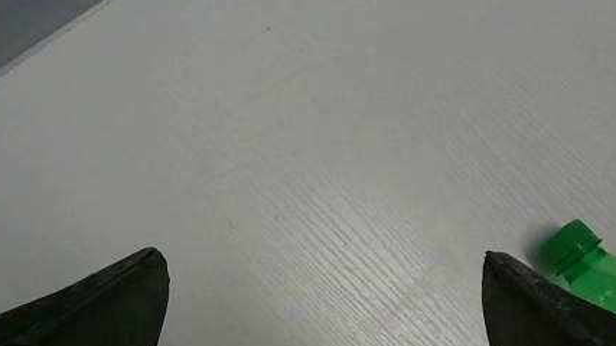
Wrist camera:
(1) Does the TCP fall short of the green bottle after 6 in along its heading? Write 1 for yes and 0 for no.
Solution: 0
(2) what's the side-to-side gap from the fingers to the green bottle
Answer in a sentence.
Solution: With respect to the gripper tips, the lateral displacement of the green bottle is 5.3 in right.
